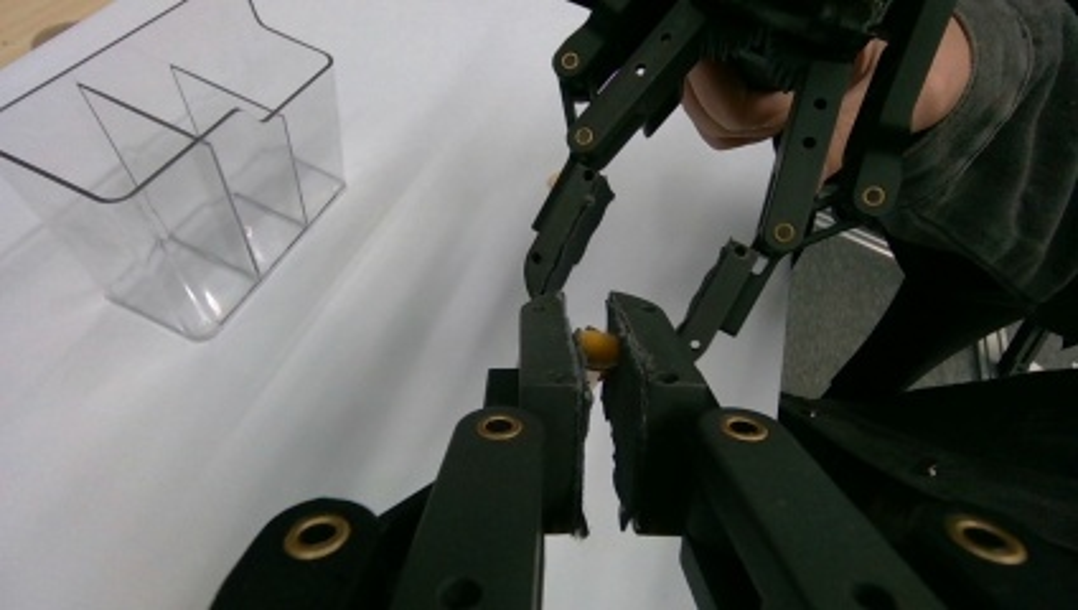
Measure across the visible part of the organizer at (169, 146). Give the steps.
True size ~ 13.7 cm
Edges: (74, 250), (308, 46)
Size in the image = sqrt((308 - 74)**2 + (250 - 46)**2) = 310 px
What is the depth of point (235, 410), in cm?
25.6
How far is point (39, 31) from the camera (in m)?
0.37
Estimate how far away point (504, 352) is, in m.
0.30
